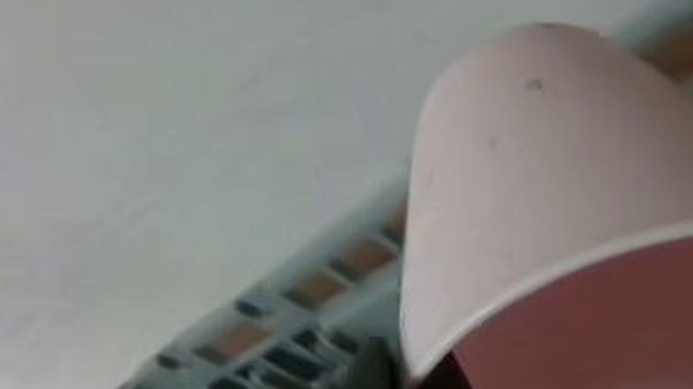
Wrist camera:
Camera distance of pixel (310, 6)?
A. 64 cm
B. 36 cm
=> B
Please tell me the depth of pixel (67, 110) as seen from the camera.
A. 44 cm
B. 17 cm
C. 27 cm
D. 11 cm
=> A
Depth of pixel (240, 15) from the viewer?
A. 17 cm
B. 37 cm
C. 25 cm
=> B
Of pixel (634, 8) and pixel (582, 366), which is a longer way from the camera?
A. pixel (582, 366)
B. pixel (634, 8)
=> B
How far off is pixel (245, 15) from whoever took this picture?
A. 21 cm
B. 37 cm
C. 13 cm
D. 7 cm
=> B
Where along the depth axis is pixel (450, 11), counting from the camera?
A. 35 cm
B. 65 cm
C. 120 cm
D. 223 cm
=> A
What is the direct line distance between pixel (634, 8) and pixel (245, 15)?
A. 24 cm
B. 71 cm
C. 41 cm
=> A
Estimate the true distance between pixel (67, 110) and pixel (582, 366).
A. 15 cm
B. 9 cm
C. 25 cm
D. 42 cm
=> D
